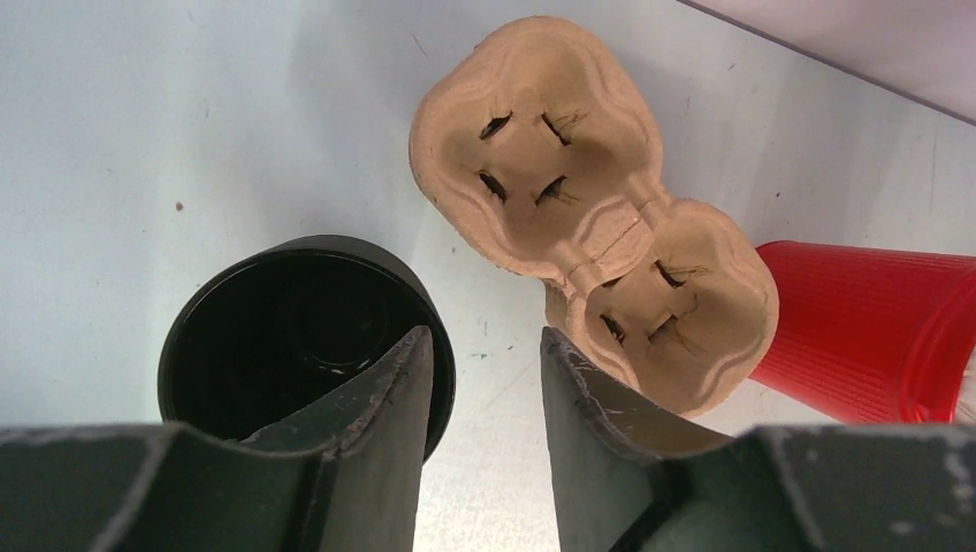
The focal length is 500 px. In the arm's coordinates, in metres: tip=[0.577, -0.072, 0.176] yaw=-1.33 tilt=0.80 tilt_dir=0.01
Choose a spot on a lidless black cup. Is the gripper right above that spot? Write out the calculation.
Lidless black cup: at (303, 292)
Where the gripper would land: (429, 280)
Gap right in the image ≈ -0.063 m
Gap up in the image ≈ 0.005 m (as if seen from straight overhead; perspective puts the point's pixel below the landing spot)
Image right, in the arm's axes = (cos(yaw), sin(yaw)) = (cos(-1.33), sin(-1.33)) = (0.238, -0.971)
Image up, in the arm's axes = (-sin(yaw), cos(yaw)) = (0.971, 0.238)
Move = gap right * image right + gap up * image up = -0.063 * (0.238, -0.971) + 0.005 * (0.971, 0.238) = (-0.010, 0.062) m
New position = tip + move = (0.577, -0.072) + (-0.010, 0.062) = (0.567, -0.010) m
Distance to move = sqrt((-0.010)^2 + 0.062^2) = 0.063 m
Lined up (within 0.02 m)? 0.063 >= 0.02, so no
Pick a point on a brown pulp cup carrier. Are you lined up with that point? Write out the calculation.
Brown pulp cup carrier: at (536, 152)
Where the gripper would land: (429, 280)
Gap right in the image ≈ 0.054 m
Gap up in the image ≈ 0.073 m
Image right, in the arm's axes = (cos(yaw), sin(yaw)) = (cos(-1.33), sin(-1.33)) = (0.238, -0.971)
Image up, in the arm's axes = (-sin(yaw), cos(yaw)) = (0.971, 0.238)
Move = gap right * image right + gap up * image up = 0.054 * (0.238, -0.971) + 0.073 * (0.971, 0.238) = (0.084, -0.035) m
New position = tip + move = (0.577, -0.072) + (0.084, -0.035) = (0.661, -0.107) m
Distance to move = sqrt(0.084^2 + (-0.035)^2) = 0.091 m
Lined up (within 0.02 m)? 0.091 >= 0.02, so no
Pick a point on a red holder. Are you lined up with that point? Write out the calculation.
Red holder: at (869, 353)
Where the gripper would land: (429, 280)
Gap right in the image ≈ 0.206 m
Gap up in the image ≈ -0.030 m
Image right, in the arm's axes = (cos(yaw), sin(yaw)) = (cos(-1.33), sin(-1.33)) = (0.238, -0.971)
Image up, in the arm's axes = (-sin(yaw), cos(yaw)) = (0.971, 0.238)
Move = gap right * image right + gap up * image up = 0.206 * (0.238, -0.971) + (-0.030) * (0.971, 0.238) = (0.020, -0.207) m
New position = tip + move = (0.577, -0.072) + (0.020, -0.207) = (0.597, -0.279) m
Distance to move = sqrt(0.020^2 + (-0.207)^2) = 0.208 m
Lined up (within 0.02 m)? 0.208 >= 0.02, so no
